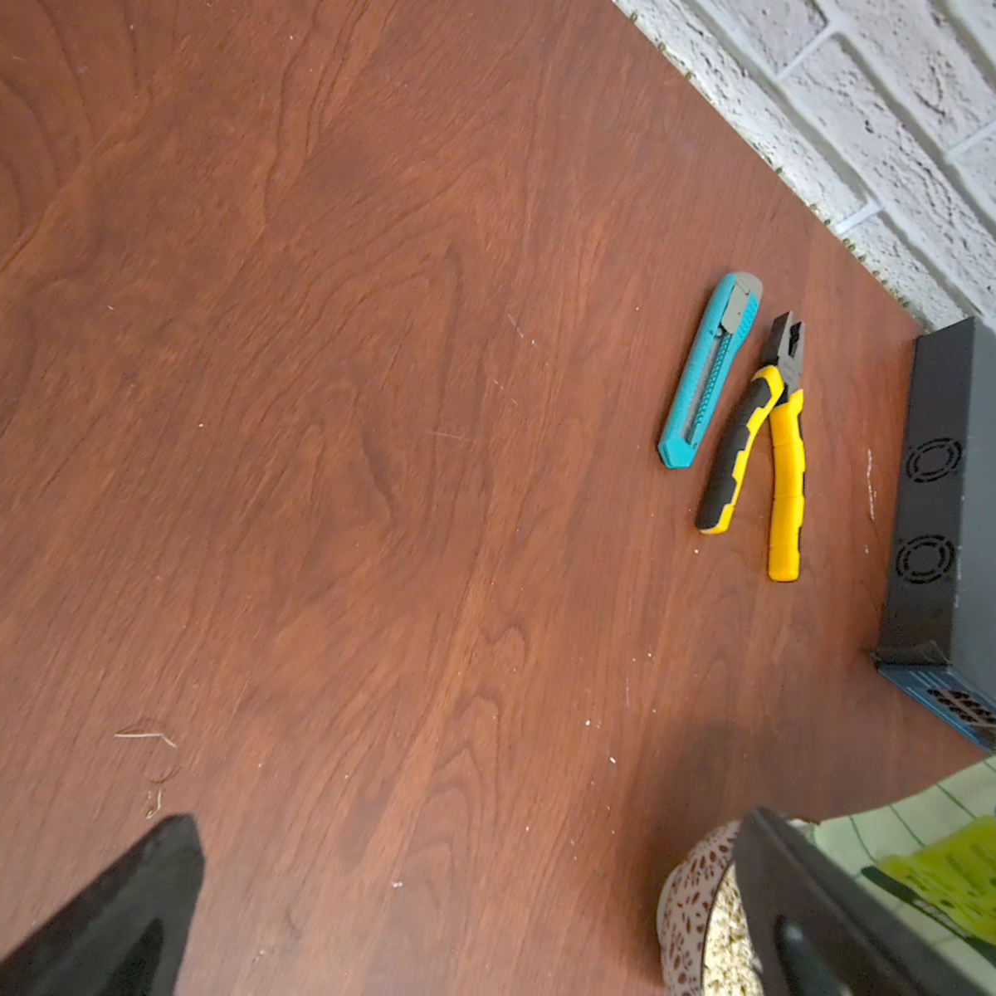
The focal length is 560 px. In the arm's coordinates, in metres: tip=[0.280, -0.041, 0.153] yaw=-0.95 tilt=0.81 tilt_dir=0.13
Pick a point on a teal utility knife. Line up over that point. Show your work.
Teal utility knife: pixel (730, 313)
Spot straight below the gripper: (310, 729)
Gap right in the picture ≈ 0.248 m
Gap up in the picture ≈ 0.226 m
Picture right, in the arm's axes = (cos(yaw), sin(yaw)) = (cos(-0.95), sin(-0.95)) = (0.582, -0.813)
Picture up, in the arm's axes = (-sin(yaw), cos(yaw)) = (0.813, 0.582)
Move = gap right × picture right + gap up × picture up = 0.248 × (0.582, -0.813) + 0.226 × (0.813, 0.582) = (0.328, -0.070) m
New position = tip + move = (0.280, -0.041) + (0.328, -0.070) = (0.608, -0.111) m
Distance to move = √(0.328² + (-0.070)²) = 0.335 m
Lined up already (within 0.02 m)? 0.335 ≥ 0.02, so no
